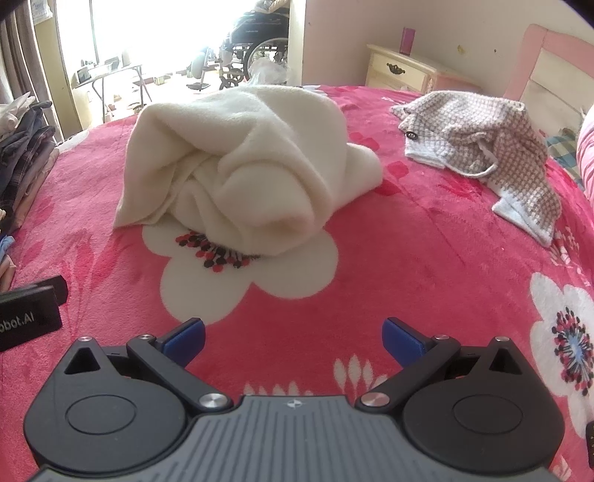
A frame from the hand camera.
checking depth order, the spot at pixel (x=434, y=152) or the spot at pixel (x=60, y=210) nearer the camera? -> the spot at pixel (x=60, y=210)
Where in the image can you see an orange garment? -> I can't tell, because I don't see any orange garment.
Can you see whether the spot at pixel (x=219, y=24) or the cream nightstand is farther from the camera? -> the spot at pixel (x=219, y=24)
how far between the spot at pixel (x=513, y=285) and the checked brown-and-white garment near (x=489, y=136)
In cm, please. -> 30.7 centimeters
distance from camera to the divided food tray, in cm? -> I can't tell, because I don't see any divided food tray.
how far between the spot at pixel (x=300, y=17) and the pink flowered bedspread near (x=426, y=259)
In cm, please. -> 166.4 centimeters
